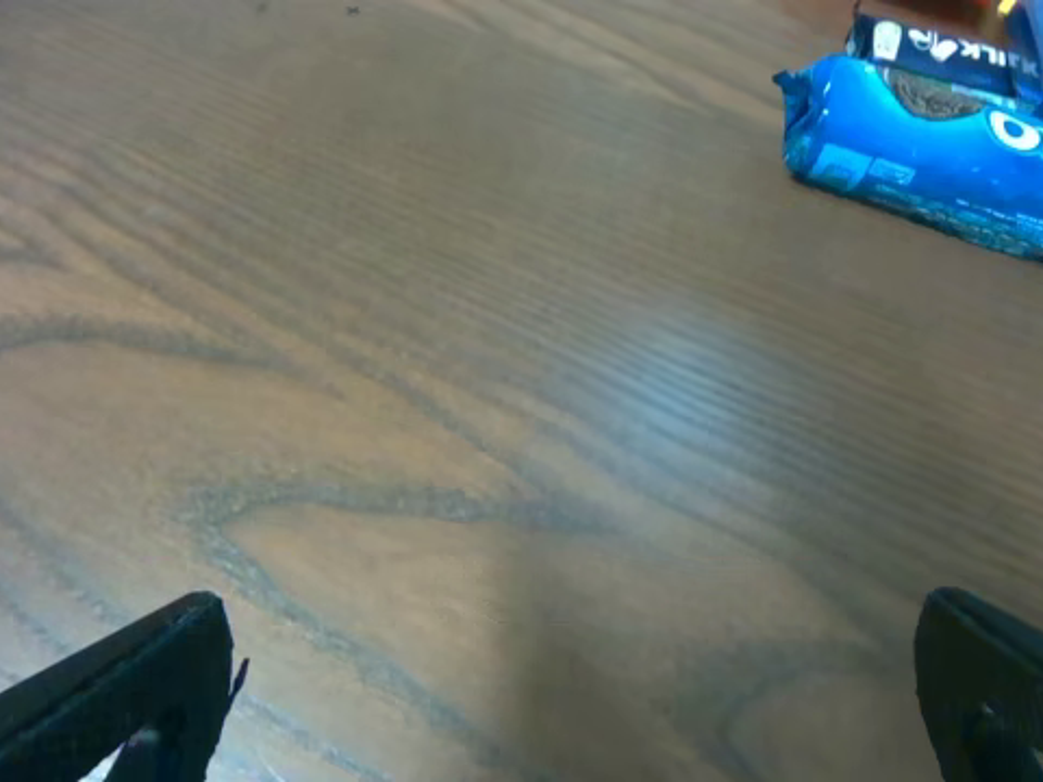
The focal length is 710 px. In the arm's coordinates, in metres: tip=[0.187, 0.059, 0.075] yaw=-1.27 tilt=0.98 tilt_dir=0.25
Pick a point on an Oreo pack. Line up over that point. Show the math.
Oreo pack: pixel (1015, 183)
Where the gripper would land: (534, 723)
Offset right in the image: about 0.158 m
Offset up in the image: about 0.165 m
Image right, in the arm's axes = (cos(yaw), sin(yaw)) = (cos(-1.27), sin(-1.27)) = (0.296, -0.955)
Image up, in the arm's axes = (-sin(yaw), cos(yaw)) = (0.955, 0.296)
Move = offset right * image right + offset up * image up = 0.158 * (0.296, -0.955) + 0.165 * (0.955, 0.296) = (0.204, -0.102) m
New position = tip + move = (0.187, 0.059) + (0.204, -0.102) = (0.391, -0.043) m
Distance to move = sqrt(0.204^2 + (-0.102)^2) = 0.228 m
Lined up already (within 0.02 m)? 0.228 >= 0.02, so no
